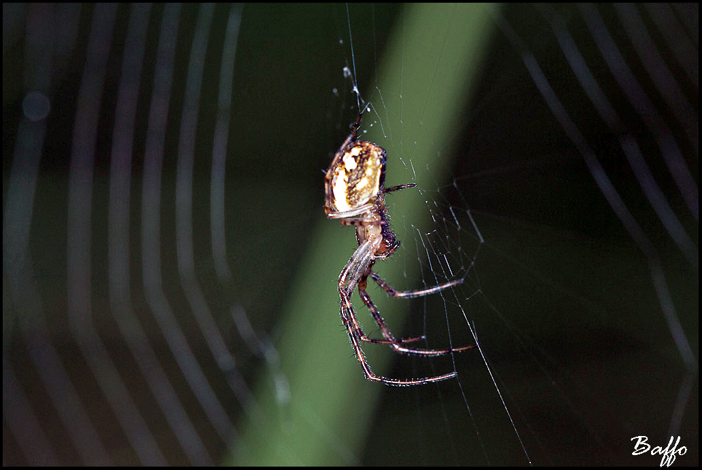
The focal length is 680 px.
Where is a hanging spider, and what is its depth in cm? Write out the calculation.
Pixel: (373, 244)
Opposite edges: (358, 115), (400, 385)
Size in pixels = sqrt((400 - 358)^2 + (385 - 115)^2) = 273 px
Actual size: about 1.8 cm
Distance = focal length * actual size / size in pixels = 680 * 1.8 / 273 = 4.5 cm
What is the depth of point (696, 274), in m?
0.065
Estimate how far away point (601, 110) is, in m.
0.065
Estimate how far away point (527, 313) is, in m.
0.064
